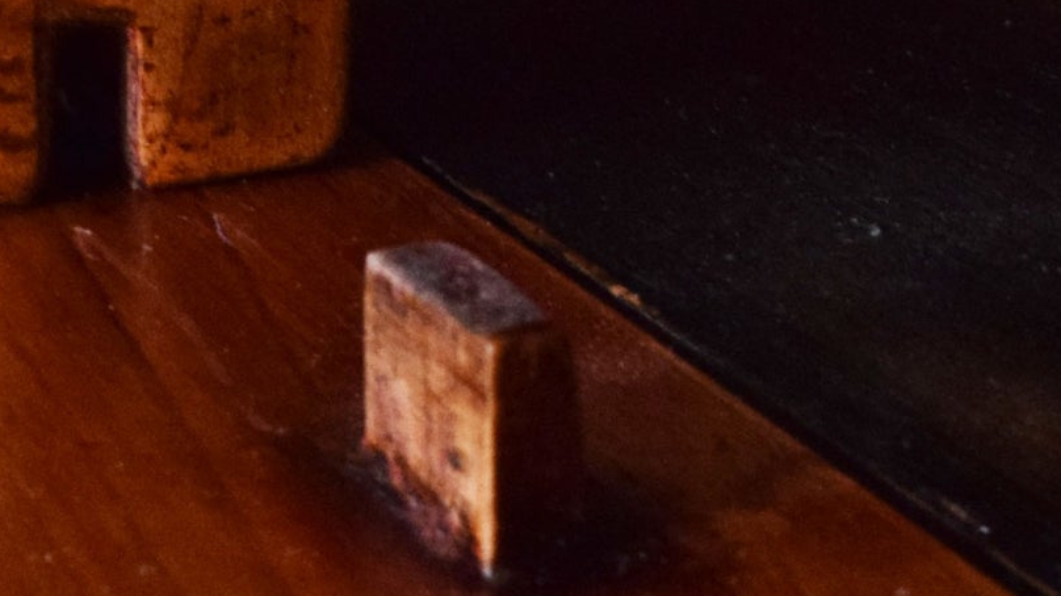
Operator: Quick one: depth of the wooden peg @ column 470, row 402, in m?
Robot: 0.322
Operator: How much depth separates the surface at column 508, row 395 from the surface at column 289, row 345, in m?
Robot: 0.048
Operator: I want to know how far the surface at column 697, row 383 is from the camera. Use m.
Robot: 0.360
Operator: Quick one: depth of the surface at column 919, row 422, in m?
Robot: 0.356
